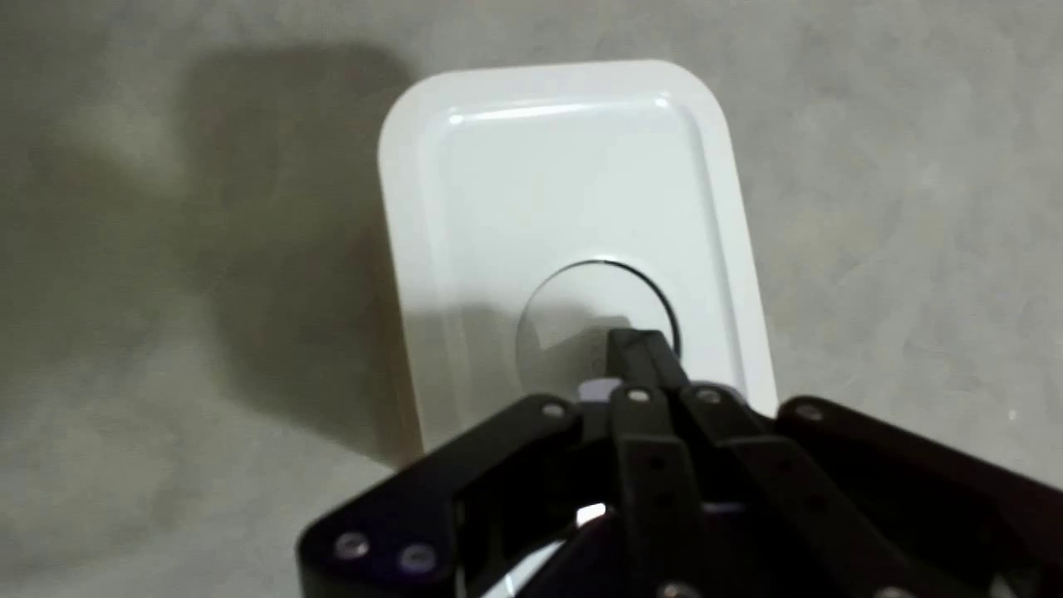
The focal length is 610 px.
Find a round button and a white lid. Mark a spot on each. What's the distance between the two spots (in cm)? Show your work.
Round button: pixel (595, 297), depth ≈ 17.4 cm
White lid: pixel (559, 164), depth ≈ 17.4 cm
Offset across the image ≈ 3.9 cm
Depth offset = 17.4 - 17.4 = 0.0 cm
Straight-line distance = √(offset across the image² + depth offset²) = √(3.9² + 0.0²) = 3.9 cm
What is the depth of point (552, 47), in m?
0.341
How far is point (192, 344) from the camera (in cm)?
28.3
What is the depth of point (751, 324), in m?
0.182
